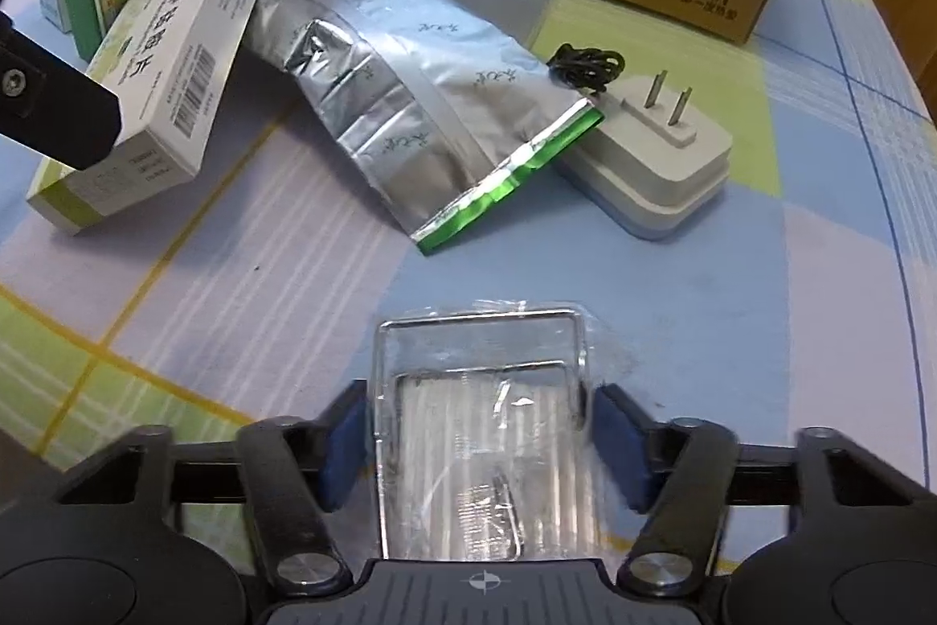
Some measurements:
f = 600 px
With columns numbered from the right edge, is the column shift that would bring the white plug adapter to the centre positive or negative? -> Positive
Turned upside down by a half turn, would the image show the white plug adapter in its left half? -> Yes
